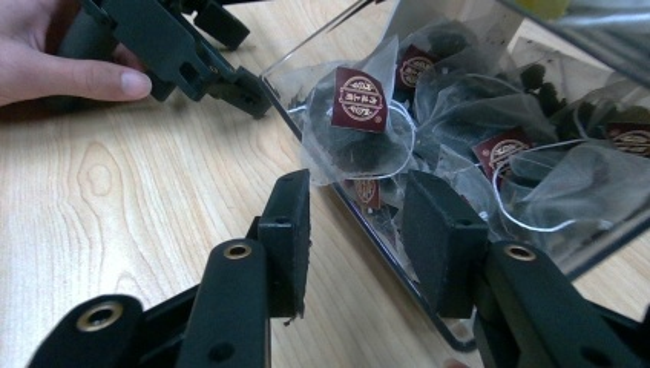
**Question:** I want to know how far the point at [305, 25] is from the camera. Report lengths in centimeters. A rough figure will do. Answer in JSON.
**Answer:** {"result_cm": 33}

**Question:** Does the photo show a red tag? Answer in JSON.
**Answer:** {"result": true}

